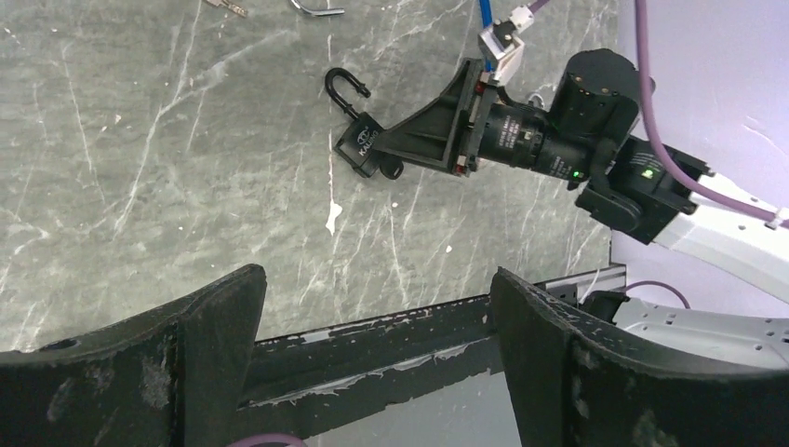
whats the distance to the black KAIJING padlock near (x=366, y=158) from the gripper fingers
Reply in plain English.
From the end effector fingertips to the black KAIJING padlock near (x=366, y=158) it is 30.8 centimeters.
